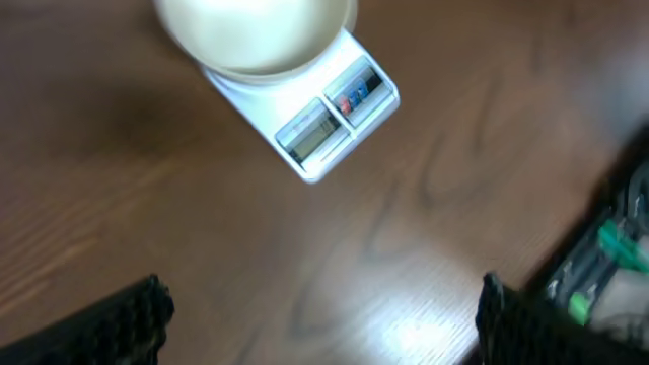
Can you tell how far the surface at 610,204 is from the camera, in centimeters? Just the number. 40.5
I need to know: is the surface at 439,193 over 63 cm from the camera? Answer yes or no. No.
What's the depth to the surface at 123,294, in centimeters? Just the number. 7.9
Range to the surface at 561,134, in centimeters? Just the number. 41.9
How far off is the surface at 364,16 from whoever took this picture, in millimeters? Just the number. 402
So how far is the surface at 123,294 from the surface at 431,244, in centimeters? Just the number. 35.1
